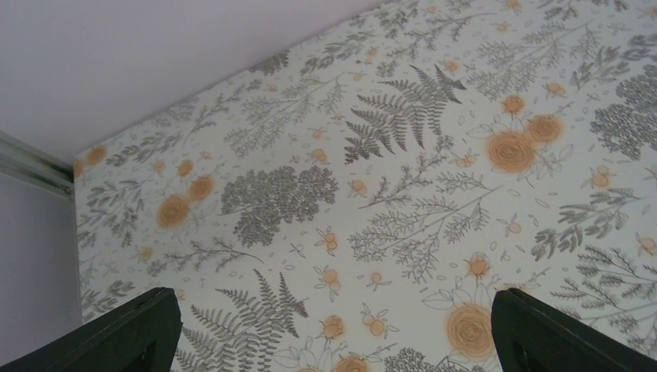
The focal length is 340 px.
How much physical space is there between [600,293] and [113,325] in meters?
0.331

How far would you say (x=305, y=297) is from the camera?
311 mm

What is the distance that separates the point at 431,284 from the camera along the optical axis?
293mm

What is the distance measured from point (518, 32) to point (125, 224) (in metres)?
0.503

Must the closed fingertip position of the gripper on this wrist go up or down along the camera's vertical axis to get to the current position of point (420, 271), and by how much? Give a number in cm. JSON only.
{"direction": "down", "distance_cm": 4.3}

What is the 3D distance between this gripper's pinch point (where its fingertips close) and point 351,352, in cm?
21.9

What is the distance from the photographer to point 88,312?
35.0 centimetres

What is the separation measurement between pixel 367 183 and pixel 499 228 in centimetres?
12.9

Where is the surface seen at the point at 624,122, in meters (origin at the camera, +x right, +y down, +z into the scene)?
(0.280, -0.060, 0.315)

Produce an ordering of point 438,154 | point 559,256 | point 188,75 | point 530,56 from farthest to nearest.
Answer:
point 188,75
point 530,56
point 438,154
point 559,256

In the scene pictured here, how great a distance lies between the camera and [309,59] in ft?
1.406

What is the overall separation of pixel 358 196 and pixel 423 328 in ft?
0.441

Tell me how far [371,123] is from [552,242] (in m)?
0.206

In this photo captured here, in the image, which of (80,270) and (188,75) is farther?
(188,75)

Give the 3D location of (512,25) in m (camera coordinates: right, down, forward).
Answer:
(0.212, -0.184, 0.385)

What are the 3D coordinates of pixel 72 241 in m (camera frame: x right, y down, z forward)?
(-0.333, 0.073, 0.430)

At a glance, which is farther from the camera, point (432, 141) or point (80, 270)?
point (80, 270)

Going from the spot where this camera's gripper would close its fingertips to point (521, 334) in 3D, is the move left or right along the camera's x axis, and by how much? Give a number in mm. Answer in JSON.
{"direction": "right", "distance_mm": 44}

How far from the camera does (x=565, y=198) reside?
29.9 centimetres

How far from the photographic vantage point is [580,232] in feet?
0.935

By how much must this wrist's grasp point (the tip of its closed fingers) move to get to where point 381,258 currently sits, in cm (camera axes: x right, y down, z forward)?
(4.6, 3.4, 21.6)

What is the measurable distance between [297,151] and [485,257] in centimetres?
21.7

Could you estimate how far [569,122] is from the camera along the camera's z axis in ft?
1.068

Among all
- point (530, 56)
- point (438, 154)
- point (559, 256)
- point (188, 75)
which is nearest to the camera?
point (559, 256)

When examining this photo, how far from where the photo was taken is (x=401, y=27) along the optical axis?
0.419m

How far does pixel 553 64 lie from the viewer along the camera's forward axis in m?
0.354

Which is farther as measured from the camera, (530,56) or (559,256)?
(530,56)
